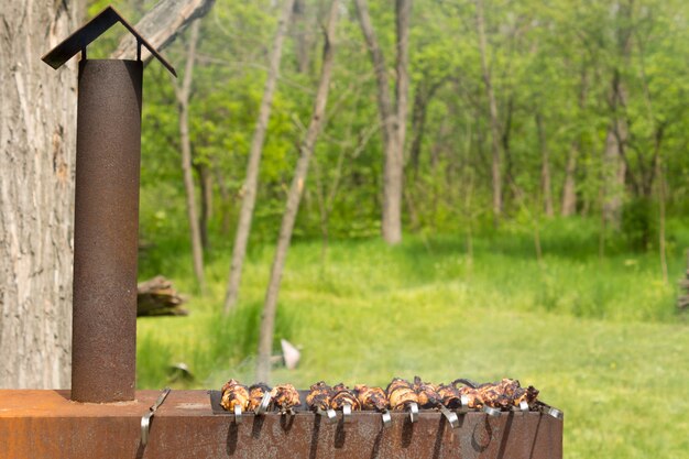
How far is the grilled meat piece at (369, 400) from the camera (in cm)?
300.4
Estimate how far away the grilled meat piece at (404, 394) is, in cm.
300.4
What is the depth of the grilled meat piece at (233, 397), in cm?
296.5
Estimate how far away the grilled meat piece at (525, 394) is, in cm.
303.9
